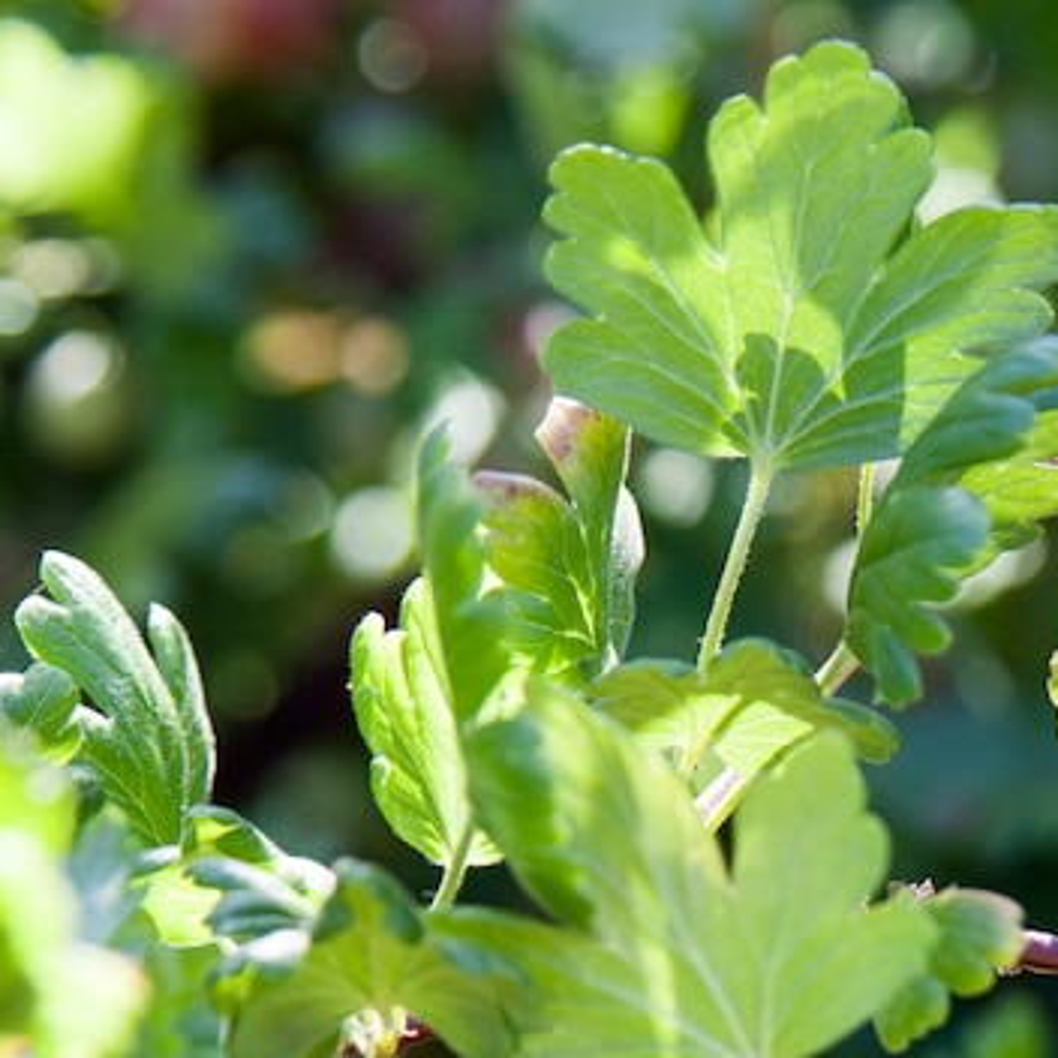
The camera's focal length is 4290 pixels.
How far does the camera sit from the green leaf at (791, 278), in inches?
The green leaf at (791, 278) sits about 13.6 in away.

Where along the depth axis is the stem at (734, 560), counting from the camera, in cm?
Estimated at 34.1 cm.

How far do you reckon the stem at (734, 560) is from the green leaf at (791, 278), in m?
Somewhere around 0.024 m.

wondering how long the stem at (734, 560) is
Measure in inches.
Roughly 0.7 in at its longest.

